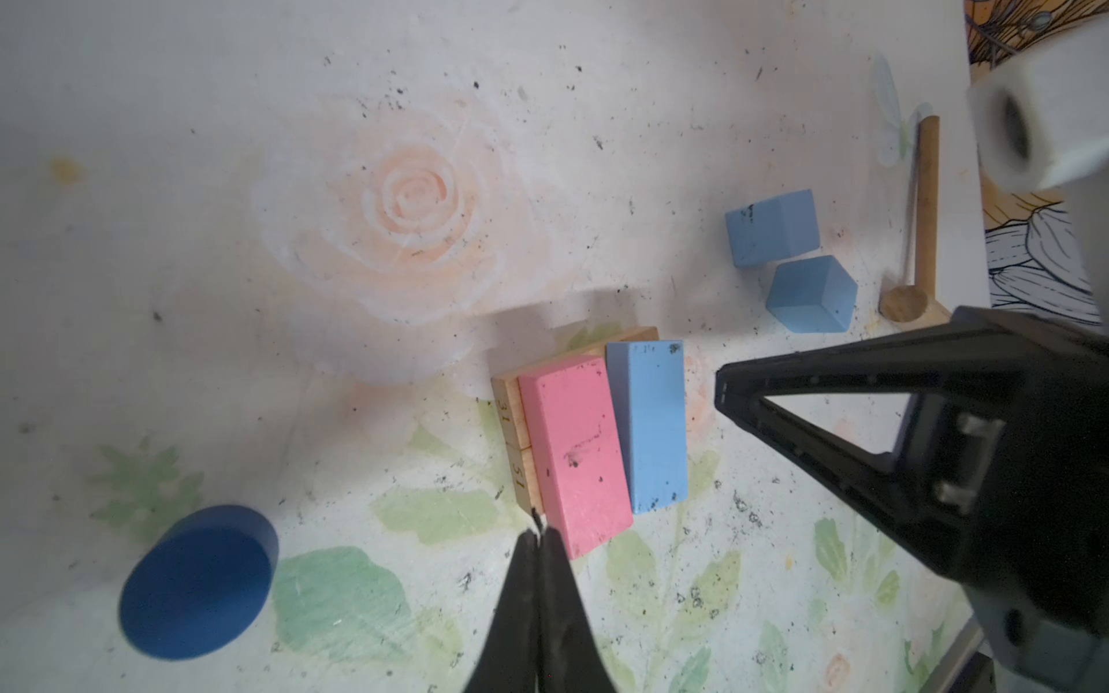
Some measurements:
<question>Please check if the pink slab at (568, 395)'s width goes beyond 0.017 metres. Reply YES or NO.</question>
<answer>YES.</answer>
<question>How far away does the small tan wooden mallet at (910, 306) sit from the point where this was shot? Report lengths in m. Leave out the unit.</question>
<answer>0.277</answer>
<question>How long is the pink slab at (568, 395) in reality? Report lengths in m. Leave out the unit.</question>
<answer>0.062</answer>
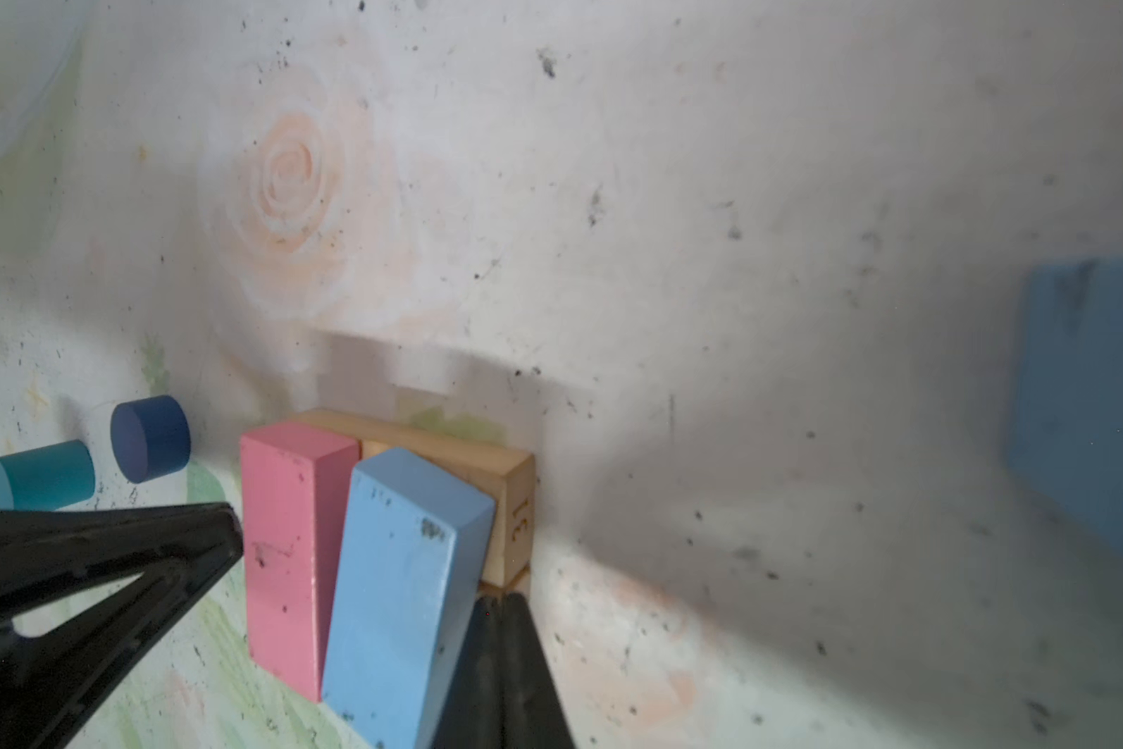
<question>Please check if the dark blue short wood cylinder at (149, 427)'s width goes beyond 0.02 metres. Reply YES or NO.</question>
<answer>YES.</answer>
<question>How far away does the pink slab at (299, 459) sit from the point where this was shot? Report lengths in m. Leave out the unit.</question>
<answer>0.110</answer>
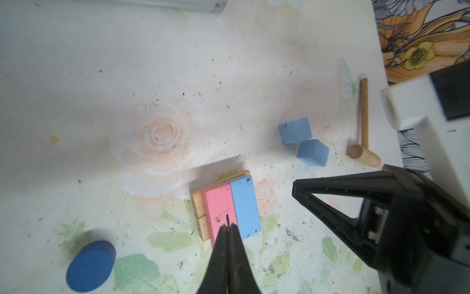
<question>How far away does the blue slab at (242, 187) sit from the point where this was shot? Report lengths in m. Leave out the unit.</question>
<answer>0.183</answer>
